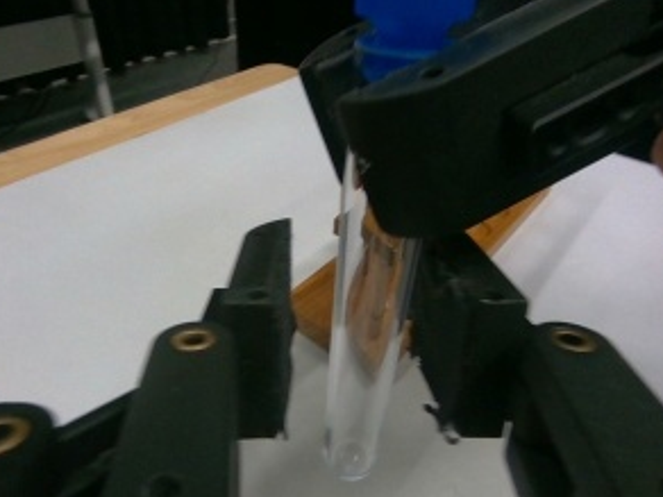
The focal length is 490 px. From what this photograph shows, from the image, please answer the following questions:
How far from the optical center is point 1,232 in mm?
320

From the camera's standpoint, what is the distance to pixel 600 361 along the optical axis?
0.07m

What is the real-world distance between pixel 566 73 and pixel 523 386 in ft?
0.15

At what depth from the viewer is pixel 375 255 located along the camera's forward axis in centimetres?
8.5

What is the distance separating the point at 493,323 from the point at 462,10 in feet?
0.15

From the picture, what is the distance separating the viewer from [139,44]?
7.195ft

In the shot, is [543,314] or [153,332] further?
[543,314]

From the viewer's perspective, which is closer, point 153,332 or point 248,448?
point 248,448

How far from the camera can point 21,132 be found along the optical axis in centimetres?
171.8

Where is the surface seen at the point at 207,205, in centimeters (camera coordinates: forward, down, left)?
(36.0, -3.2, 9.2)

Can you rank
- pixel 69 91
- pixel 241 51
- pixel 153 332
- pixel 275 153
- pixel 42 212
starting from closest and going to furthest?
pixel 153 332
pixel 42 212
pixel 275 153
pixel 241 51
pixel 69 91

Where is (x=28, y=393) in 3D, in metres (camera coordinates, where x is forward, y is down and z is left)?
(0.229, 0.070, 0.146)

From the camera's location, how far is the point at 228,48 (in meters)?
2.51

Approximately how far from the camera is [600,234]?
36.3cm

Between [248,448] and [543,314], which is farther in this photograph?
[543,314]

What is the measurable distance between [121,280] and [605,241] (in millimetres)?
328

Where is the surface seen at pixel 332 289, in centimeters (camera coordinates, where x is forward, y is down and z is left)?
(28.1, 2.3, 0.0)

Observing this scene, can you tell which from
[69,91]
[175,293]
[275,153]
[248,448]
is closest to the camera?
[248,448]

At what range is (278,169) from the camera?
0.41 metres

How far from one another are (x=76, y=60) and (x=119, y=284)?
1.66 m

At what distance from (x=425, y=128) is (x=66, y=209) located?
34.8cm

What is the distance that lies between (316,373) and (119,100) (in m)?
2.03

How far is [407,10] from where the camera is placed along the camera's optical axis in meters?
0.07
